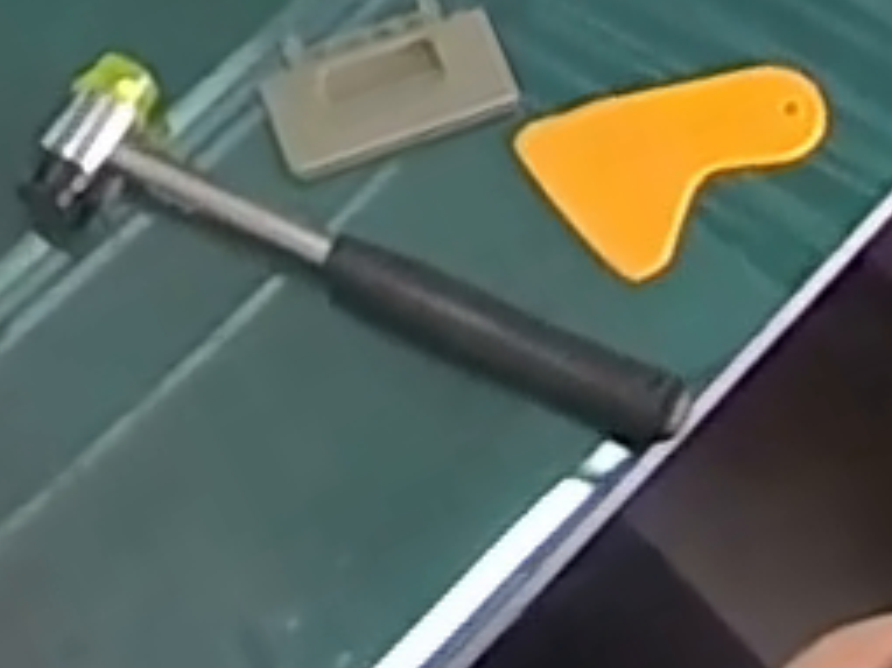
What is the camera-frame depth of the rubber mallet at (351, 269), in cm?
67.6
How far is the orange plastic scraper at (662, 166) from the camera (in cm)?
70.6
